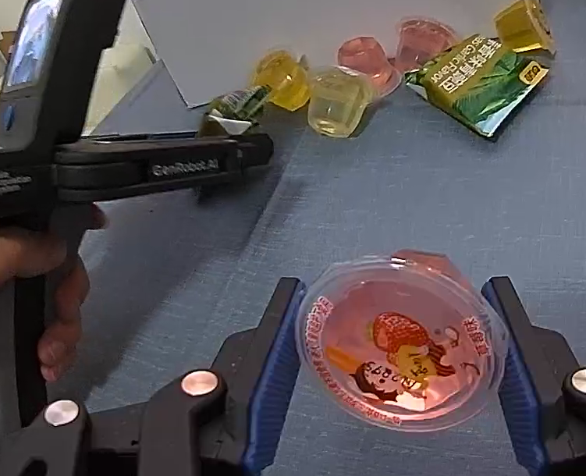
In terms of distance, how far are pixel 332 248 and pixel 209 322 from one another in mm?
73

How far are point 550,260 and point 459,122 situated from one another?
10.7 centimetres

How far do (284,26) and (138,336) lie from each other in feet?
0.731

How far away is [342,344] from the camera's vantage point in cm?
10.0

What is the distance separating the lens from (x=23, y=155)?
16.4 centimetres

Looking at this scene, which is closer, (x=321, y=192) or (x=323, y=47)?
(x=321, y=192)

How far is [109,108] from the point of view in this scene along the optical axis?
96.1 centimetres

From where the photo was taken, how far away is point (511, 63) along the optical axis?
0.249 metres

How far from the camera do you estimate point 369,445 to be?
172 millimetres

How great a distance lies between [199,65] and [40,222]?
0.211 meters

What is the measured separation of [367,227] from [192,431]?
176 millimetres

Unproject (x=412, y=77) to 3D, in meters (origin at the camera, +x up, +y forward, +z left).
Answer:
(0.096, 0.270, -0.070)

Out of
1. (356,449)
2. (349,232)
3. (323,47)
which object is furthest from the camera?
(323,47)

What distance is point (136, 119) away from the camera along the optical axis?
40.3 centimetres

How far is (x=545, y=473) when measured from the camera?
0.208ft

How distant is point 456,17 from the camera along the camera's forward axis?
11.45 inches

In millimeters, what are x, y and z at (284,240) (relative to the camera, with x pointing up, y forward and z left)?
(-2, 252, 5)

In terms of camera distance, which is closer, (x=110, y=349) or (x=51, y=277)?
(x=51, y=277)

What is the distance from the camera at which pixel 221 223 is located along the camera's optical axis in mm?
278

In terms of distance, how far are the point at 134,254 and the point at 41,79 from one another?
5.60 inches

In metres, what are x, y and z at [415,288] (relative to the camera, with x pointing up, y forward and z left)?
(-0.010, 0.094, -0.024)

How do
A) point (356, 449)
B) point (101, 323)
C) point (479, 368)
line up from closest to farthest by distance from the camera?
point (479, 368), point (356, 449), point (101, 323)

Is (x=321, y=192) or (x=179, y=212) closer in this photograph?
(x=321, y=192)
